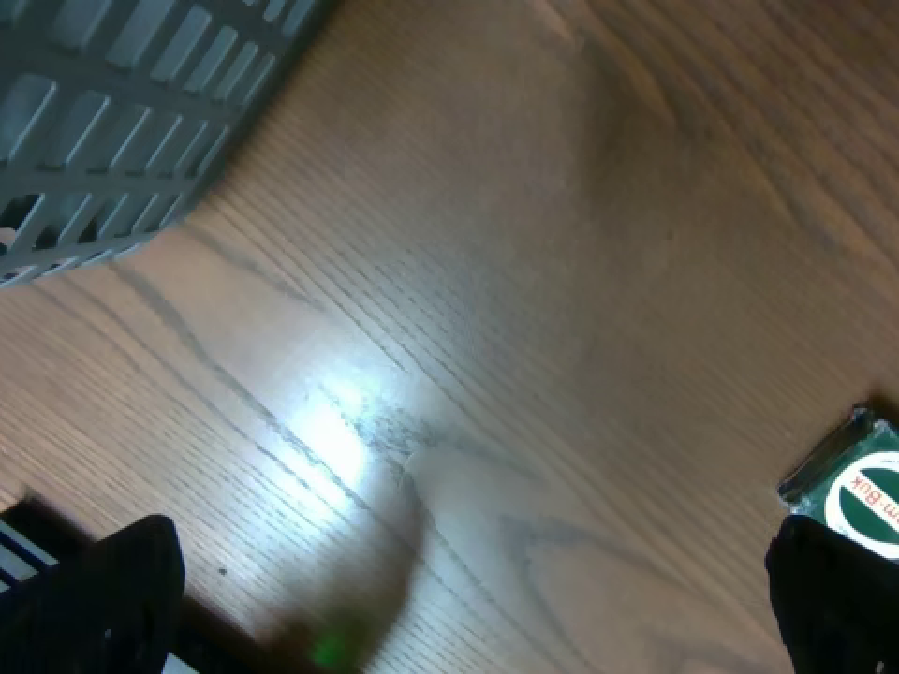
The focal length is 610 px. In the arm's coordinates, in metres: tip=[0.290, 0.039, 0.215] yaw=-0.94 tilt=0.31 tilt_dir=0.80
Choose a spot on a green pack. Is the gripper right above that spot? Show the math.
Green pack: pixel (869, 485)
Going straight down, the gripper lands at: (489, 339)
Gap right in the picture ≈ 0.185 m
Gap up in the picture ≈ -0.064 m
Picture right, in the arm's axes = (cos(yaw), sin(yaw)) = (cos(-0.94), sin(-0.94)) = (0.590, -0.808)
Picture up, in the arm's axes = (-sin(yaw), cos(yaw)) = (0.808, 0.590)
Move = gap right · picture right + gap up · picture up = 0.185 · (0.590, -0.808) + (-0.064) · (0.808, 0.590) = (0.057, -0.187) m
Target = tip + move = (0.290, 0.039) + (0.057, -0.187) = (0.347, -0.148) m
Length of the move = √(0.057² + (-0.187)²) = 0.195 m
Lined up (within 0.02 m)? 0.195 ≥ 0.02, so no
